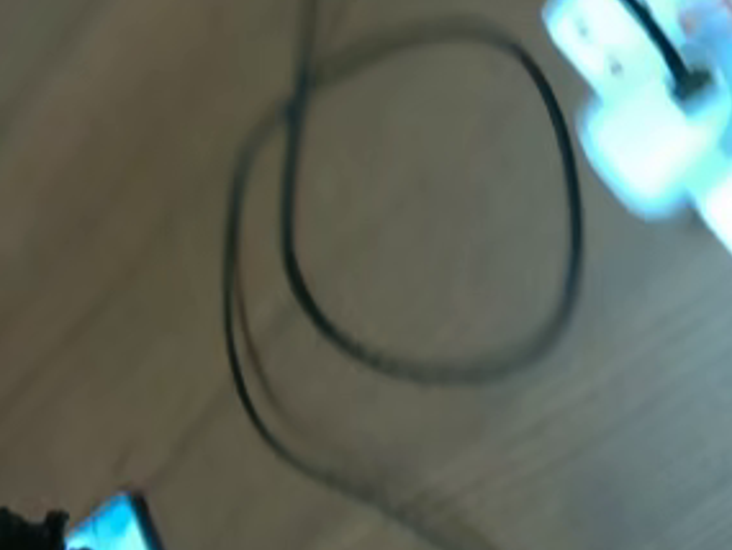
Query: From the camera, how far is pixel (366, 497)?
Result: 42.8 centimetres
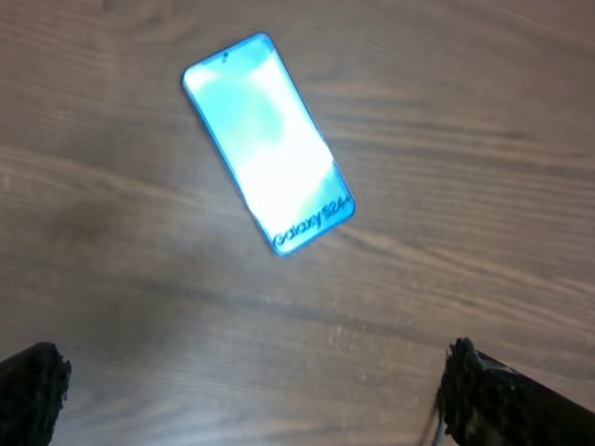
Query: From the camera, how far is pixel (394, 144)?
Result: 34.3 centimetres
